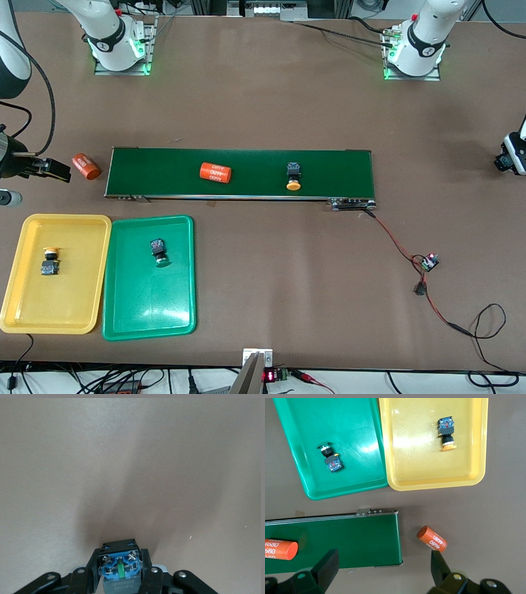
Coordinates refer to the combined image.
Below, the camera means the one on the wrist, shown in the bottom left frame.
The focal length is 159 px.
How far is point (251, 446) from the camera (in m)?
0.169
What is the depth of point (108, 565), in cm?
12.8
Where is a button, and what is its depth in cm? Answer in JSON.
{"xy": [119, 567], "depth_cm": 12.7}
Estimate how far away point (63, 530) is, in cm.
15.1
